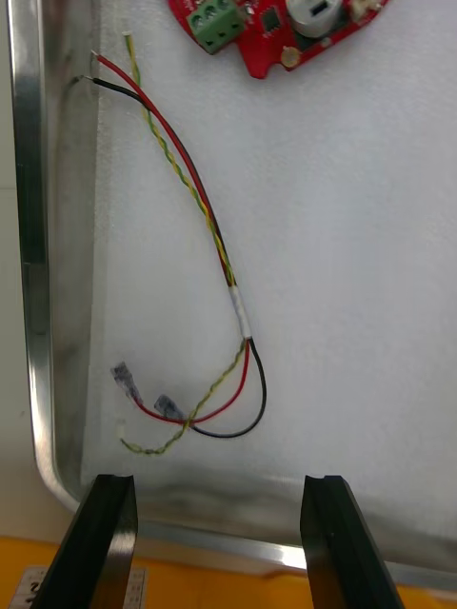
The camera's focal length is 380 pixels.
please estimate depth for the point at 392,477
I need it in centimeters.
19.0
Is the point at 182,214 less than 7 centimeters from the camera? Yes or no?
no
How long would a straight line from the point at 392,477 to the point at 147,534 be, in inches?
5.0
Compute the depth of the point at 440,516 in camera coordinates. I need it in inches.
7.6
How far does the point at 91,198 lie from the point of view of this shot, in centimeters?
15.8
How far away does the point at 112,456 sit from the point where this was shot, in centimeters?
20.4
